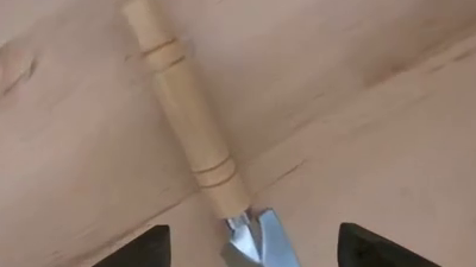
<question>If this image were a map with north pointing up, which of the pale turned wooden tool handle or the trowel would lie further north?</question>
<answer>The pale turned wooden tool handle.</answer>
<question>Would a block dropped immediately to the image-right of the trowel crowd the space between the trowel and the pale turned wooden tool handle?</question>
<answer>No.</answer>
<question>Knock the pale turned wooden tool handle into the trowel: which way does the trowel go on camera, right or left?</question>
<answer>Right.</answer>
